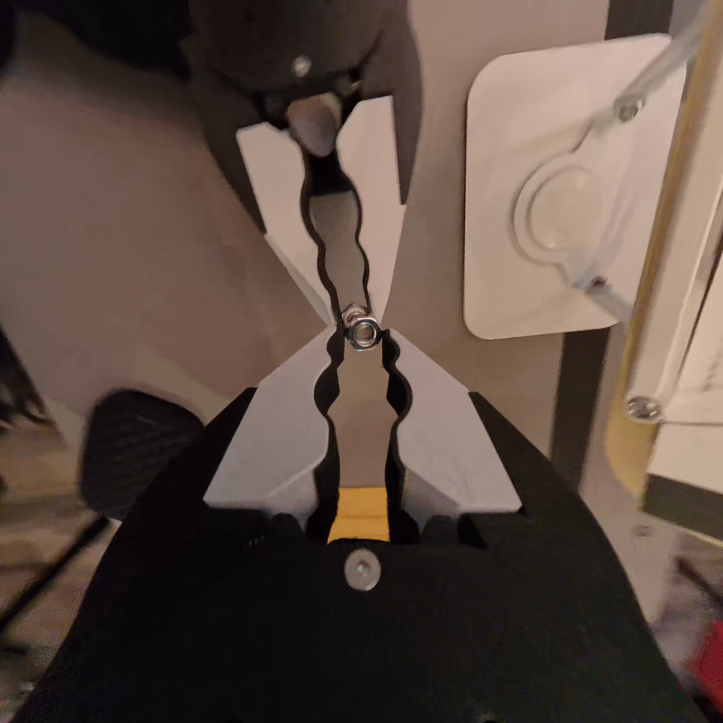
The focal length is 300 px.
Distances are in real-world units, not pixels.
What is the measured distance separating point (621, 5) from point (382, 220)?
279 mm

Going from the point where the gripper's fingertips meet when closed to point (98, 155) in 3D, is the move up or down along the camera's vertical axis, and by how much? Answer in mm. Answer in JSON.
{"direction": "up", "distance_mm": 160}

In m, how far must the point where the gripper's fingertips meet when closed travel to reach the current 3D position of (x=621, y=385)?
0.143

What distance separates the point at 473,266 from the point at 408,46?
193 millimetres

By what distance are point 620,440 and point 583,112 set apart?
0.258 metres

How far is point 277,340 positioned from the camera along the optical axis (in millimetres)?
317

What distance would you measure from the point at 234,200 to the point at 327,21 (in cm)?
18.8

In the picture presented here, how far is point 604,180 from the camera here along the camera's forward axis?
0.259 m

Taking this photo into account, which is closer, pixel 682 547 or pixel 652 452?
pixel 652 452

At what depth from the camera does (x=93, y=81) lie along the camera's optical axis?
0.239 metres

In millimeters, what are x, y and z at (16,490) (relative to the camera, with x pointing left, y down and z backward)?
(1456, 543, -1278)

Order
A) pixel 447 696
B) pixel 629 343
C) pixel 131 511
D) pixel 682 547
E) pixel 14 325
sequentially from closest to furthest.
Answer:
pixel 447 696 → pixel 131 511 → pixel 629 343 → pixel 14 325 → pixel 682 547

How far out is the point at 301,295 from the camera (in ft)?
0.984

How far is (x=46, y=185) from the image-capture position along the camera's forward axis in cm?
26.4

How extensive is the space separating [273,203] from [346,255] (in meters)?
0.152

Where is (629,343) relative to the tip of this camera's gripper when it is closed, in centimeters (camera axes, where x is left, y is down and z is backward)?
(-13.8, 0.5, -0.4)

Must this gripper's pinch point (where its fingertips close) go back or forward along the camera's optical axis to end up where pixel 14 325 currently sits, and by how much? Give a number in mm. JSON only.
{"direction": "forward", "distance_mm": 156}

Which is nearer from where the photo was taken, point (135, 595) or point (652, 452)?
point (135, 595)

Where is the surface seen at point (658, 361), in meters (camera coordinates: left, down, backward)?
(-0.131, 0.000, -0.133)

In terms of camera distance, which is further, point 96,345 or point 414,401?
point 96,345

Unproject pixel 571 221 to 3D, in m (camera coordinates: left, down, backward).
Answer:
(-0.185, -0.123, -0.267)

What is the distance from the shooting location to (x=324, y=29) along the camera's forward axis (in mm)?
113

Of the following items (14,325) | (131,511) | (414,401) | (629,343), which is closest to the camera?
(131,511)

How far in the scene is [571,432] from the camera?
35.6 centimetres

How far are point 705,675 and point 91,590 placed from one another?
9.516 feet

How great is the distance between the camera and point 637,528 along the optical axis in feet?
1.342

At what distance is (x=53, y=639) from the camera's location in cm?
164.4
